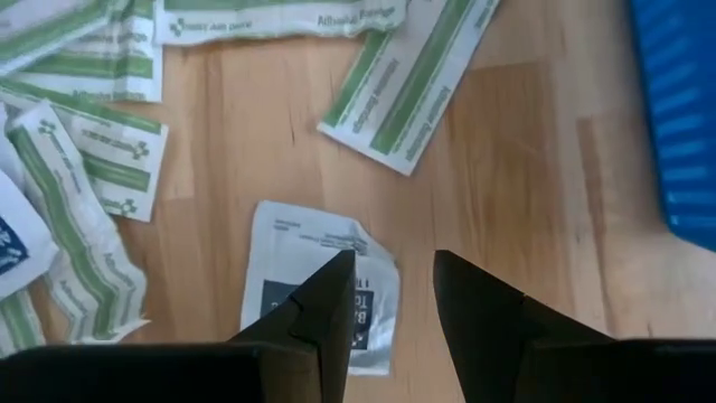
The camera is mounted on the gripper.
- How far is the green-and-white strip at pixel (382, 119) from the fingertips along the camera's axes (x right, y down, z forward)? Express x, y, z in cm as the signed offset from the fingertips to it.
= (-0.5, -4.7, 1.5)
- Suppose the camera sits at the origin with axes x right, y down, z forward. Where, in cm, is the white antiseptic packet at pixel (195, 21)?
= (-6.0, -6.3, 12.7)
